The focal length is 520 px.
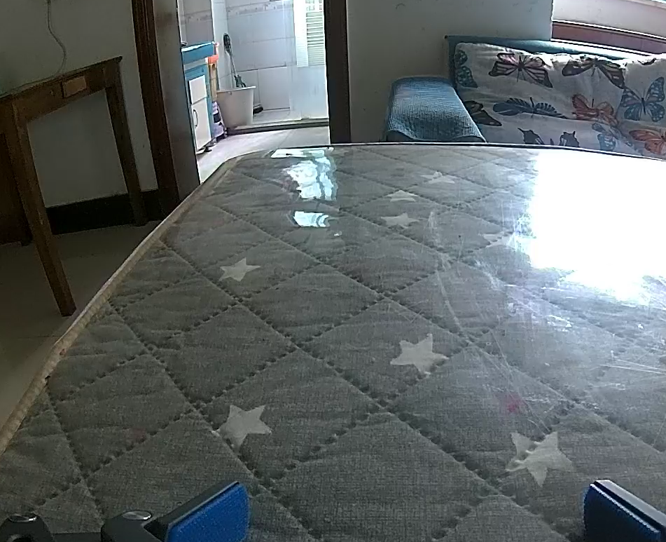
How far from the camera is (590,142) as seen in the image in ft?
5.104

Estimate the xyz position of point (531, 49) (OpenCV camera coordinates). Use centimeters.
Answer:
(67.5, -83.6, 169.5)

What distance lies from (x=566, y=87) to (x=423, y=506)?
1770 millimetres

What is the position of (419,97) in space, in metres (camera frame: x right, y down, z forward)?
(0.223, -0.488, 1.387)

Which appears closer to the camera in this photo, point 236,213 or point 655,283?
point 655,283

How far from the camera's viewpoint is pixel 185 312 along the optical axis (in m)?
0.264

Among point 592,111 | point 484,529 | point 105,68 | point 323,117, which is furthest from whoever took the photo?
point 323,117

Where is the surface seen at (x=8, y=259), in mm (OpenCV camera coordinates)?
(-1644, -135, 2282)

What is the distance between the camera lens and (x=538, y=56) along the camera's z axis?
160.3cm

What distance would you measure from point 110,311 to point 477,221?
0.231 metres

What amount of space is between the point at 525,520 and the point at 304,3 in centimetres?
395.3

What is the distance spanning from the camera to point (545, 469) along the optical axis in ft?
0.498

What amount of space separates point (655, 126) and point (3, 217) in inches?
114.56

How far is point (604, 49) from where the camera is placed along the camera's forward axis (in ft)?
5.686

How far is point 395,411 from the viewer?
184mm

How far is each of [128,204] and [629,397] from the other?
94.37 inches

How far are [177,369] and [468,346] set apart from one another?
0.417 feet

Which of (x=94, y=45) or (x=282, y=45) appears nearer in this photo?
(x=94, y=45)

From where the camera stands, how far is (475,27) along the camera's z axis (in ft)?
5.890

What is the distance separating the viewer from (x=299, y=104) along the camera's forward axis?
150.05 inches

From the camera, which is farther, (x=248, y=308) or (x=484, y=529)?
(x=248, y=308)

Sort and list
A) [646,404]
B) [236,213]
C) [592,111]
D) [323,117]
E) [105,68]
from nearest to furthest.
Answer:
[646,404] → [236,213] → [592,111] → [105,68] → [323,117]

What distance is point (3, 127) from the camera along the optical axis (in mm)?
1414
